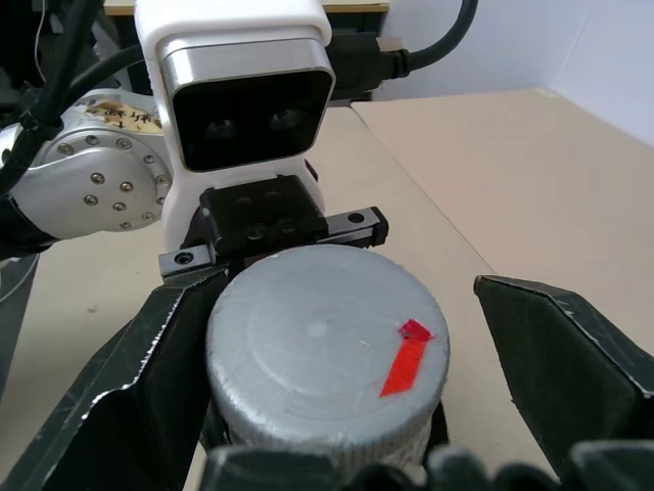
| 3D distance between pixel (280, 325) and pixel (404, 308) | 2.6 cm |
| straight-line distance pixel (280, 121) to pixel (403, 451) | 8.4 cm |
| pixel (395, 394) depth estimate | 6.8 cm |
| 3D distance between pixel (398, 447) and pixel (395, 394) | 0.8 cm |
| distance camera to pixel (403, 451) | 6.5 cm |
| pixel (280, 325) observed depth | 7.6 cm |
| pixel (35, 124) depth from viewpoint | 11.5 cm |
